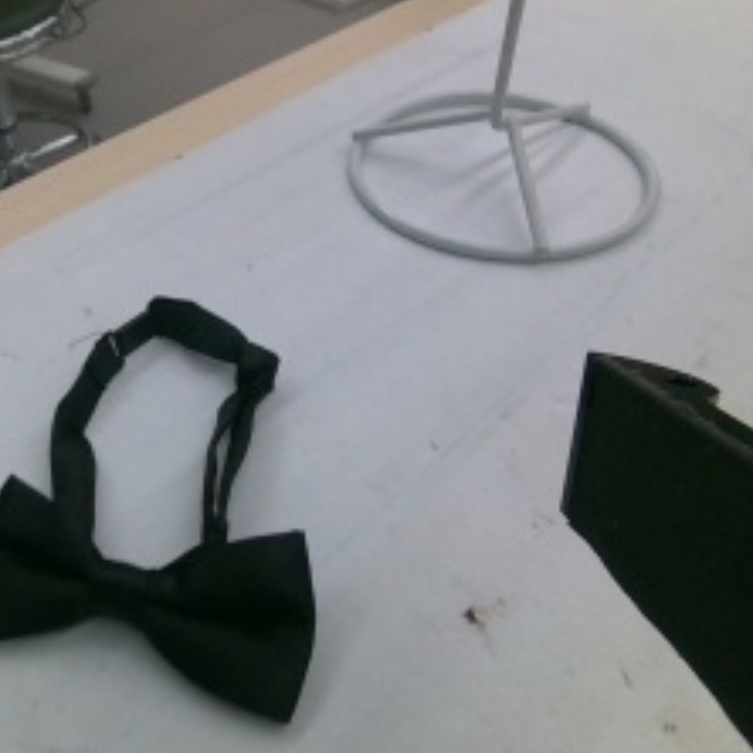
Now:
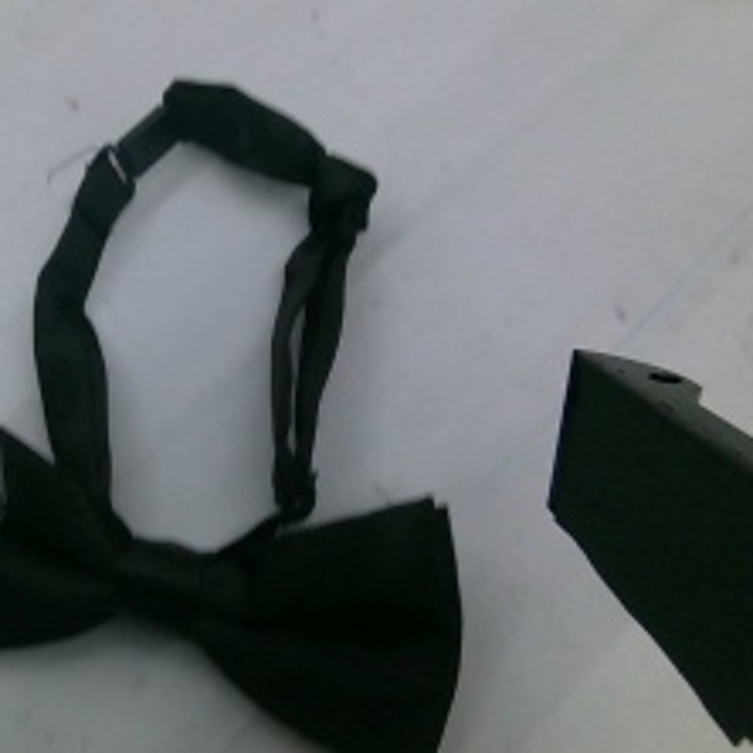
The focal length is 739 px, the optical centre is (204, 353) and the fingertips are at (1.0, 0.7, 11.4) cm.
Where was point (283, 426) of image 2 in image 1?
[210, 499]
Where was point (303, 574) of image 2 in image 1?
[214, 574]
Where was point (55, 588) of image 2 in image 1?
[48, 589]
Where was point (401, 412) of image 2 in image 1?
[289, 498]
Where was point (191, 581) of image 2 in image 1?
[141, 582]
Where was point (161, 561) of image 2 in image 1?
[122, 569]
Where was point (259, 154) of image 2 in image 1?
[207, 342]
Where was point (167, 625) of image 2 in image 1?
[124, 619]
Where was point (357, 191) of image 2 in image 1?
[267, 364]
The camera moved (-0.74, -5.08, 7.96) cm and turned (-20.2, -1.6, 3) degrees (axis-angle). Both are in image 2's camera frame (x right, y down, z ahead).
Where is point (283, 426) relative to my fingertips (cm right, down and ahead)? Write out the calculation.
In image 1: (210, 499)
Lens distortion: small
With the camera's turn undone = (210, 499) rotated by (20.2, 1.6, -3) degrees = (231, 235)
Disparity in y = 235 - 426 = -191 px
Pixels from centre = 235 - 353 = -118 px
Depth = (focal length · move down - pixels from centre · move ahead) / disparity = (739 · (-5.08) - (-118) · 7.96) / (-191) = (-3754.12 - (-939.28)) / (-191) = -2814.84 / (-191) = 14.7 cm
Right of the camera = (x - centre x) · depth / focal length = (283 - 204) · 14.7 / 739 = 1.6 cm
Down from the camera = (y - centre y) · depth / focal length = (426 - 353) · 14.7 / 739 = 1.5 cm
Offset = (right, down, depth) - fingertips = (1.6, 1.5, 14.7) - (1.0, 0.7, 11.4) = (0.6, 0.8, 3.3) cm
Between the fingers? no
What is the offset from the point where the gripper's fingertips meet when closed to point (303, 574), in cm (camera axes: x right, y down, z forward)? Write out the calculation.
In image 1: (214, 574)
Lens distortion: small
With the camera's turn undone = (214, 574) rotated by (20.2, 1.6, -3) degrees = (238, 306)
Disparity in y = 306 - 574 = -268 px
Pixels from centre = 306 - 353 = -47 px
Depth = (focal length · move down - pixels from centre · move ahead) / disparity = (739 · (-5.08) - (-47) · 7.96) / (-268) = (-3754.12 - (-374.12)) / (-268) = -3380 / (-268) = 12.6 cm
Right of the camera = (x - centre x) · depth / focal length = (303 - 204) · 12.6 / 739 = 1.7 cm
Down from the camera = (y - centre y) · depth / focal length = (574 - 353) · 12.6 / 739 = 3.8 cm
Offset = (right, down, depth) - fingertips = (1.7, 3.8, 12.6) - (1.0, 0.7, 11.4) = (0.7, 3.1, 1.2) cm
Between the fingers? no
